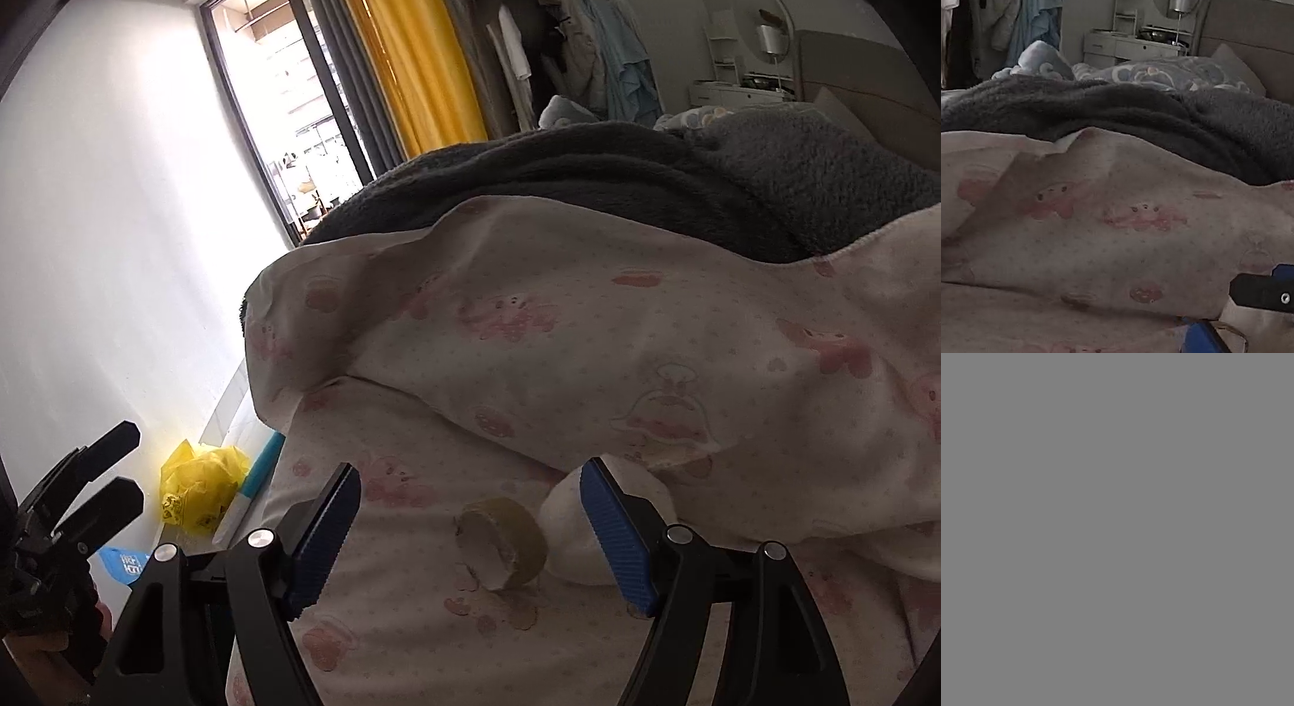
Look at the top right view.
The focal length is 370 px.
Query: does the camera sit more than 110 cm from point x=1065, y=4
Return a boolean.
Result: true
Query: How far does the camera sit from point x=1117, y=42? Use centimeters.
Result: about 235.8 cm
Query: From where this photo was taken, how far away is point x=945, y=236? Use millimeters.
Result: about 263 mm
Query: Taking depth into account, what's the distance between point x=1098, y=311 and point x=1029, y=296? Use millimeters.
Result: about 62 mm
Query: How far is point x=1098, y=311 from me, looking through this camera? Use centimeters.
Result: about 31.3 cm
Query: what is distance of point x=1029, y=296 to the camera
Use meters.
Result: about 0.305 m
